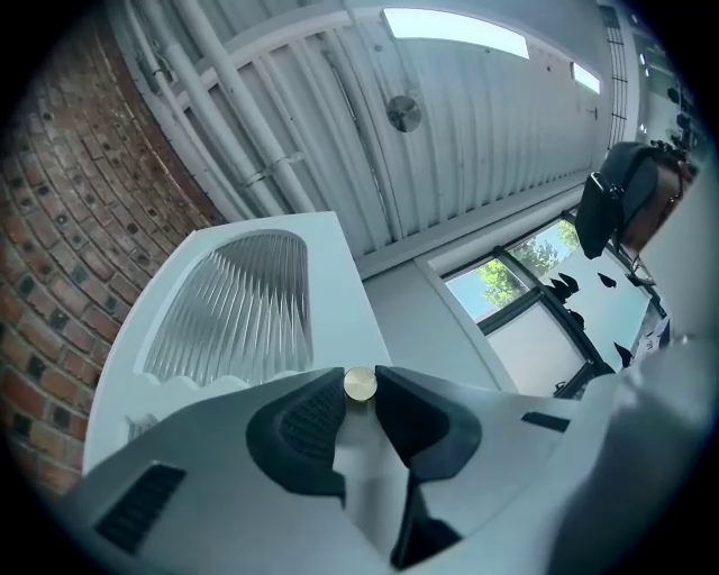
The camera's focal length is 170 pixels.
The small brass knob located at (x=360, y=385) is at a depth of 0.102 metres.
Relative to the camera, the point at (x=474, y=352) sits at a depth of 0.953 metres.
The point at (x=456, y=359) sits 0.963 metres from the camera.
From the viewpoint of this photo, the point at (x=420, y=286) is 1.400 metres away.
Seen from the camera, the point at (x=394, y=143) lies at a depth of 1.064 metres.
